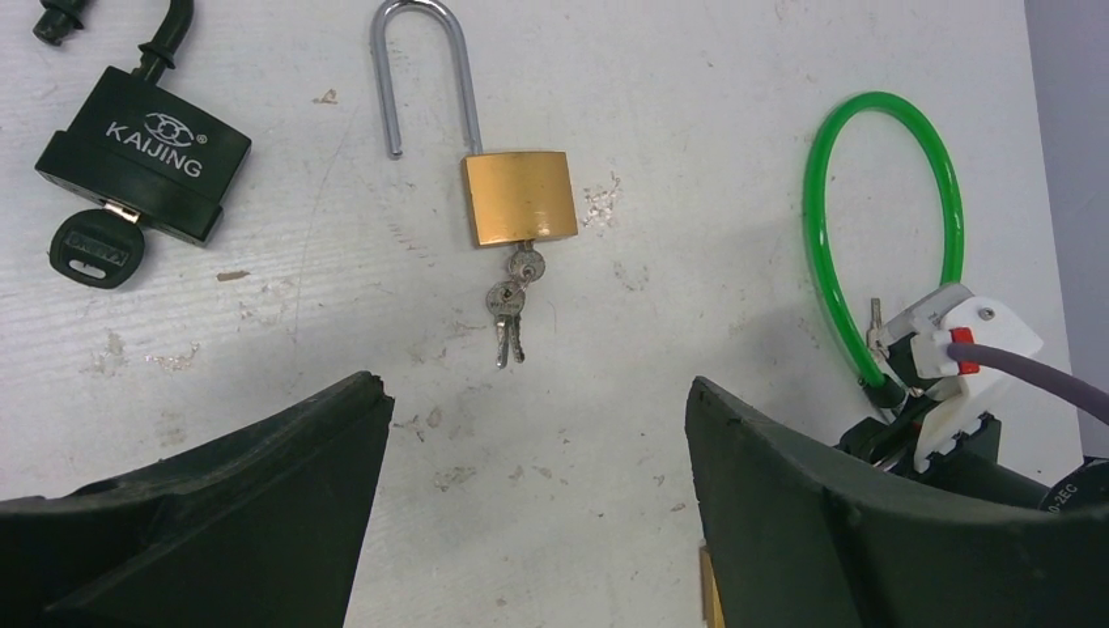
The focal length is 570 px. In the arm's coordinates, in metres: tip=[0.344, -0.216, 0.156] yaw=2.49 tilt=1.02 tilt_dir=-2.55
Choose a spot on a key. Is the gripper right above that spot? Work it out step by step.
Key: at (506, 297)
Where the gripper would land: (407, 367)
Error right in the picture ~ 0.050 m
Error up in the picture ~ 0.035 m
Picture right, in the arm's axes = (cos(yaw), sin(yaw)) = (cos(2.49), sin(2.49)) = (-0.795, 0.606)
Picture up, in the arm's axes = (-sin(yaw), cos(yaw)) = (-0.606, -0.795)
Move = error right * picture right + error up * picture up = 0.050 * (-0.795, 0.606) + 0.035 * (-0.606, -0.795) = (-0.061, 0.002) m
Goal = tip + move = (0.344, -0.216) + (-0.061, 0.002) = (0.283, -0.214) m
Length of the move = sqrt((-0.061)**2 + 0.002**2) = 0.061 m
Lined up (within 0.02 m)? 0.061 >= 0.02, so no
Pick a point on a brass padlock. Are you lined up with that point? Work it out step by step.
Brass padlock: at (518, 182)
Where the gripper would land: (407, 367)
Error right in the picture ~ 0.050 m
Error up in the picture ~ 0.093 m
Picture right, in the arm's axes = (cos(yaw), sin(yaw)) = (cos(2.49), sin(2.49)) = (-0.795, 0.606)
Picture up, in the arm's axes = (-sin(yaw), cos(yaw)) = (-0.606, -0.795)
Move = error right * picture right + error up * picture up = 0.050 * (-0.795, 0.606) + 0.093 * (-0.606, -0.795) = (-0.096, -0.044) m
Goal = tip + move = (0.344, -0.216) + (-0.096, -0.044) = (0.248, -0.260) m
Length of the move = sqrt((-0.096)**2 + (-0.044)**2) = 0.106 m
Lined up (within 0.02 m)? 0.106 >= 0.02, so no
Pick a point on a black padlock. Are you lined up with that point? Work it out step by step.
Black padlock: at (144, 156)
Where the gripper would land: (407, 367)
Error right in the picture ~ -0.107 m
Error up in the picture ~ 0.081 m
Picture right, in the arm's axes = (cos(yaw), sin(yaw)) = (cos(2.49), sin(2.49)) = (-0.795, 0.606)
Picture up, in the arm's axes = (-sin(yaw), cos(yaw)) = (-0.606, -0.795)
Move = error right * picture right + error up * picture up = -0.107 * (-0.795, 0.606) + 0.081 * (-0.606, -0.795) = (0.036, -0.129) m
Goal = tip + move = (0.344, -0.216) + (0.036, -0.129) = (0.380, -0.345) m
Length of the move = sqrt(0.036**2 + (-0.129)**2) = 0.134 m
Lined up (within 0.02 m)? 0.134 >= 0.02, so no
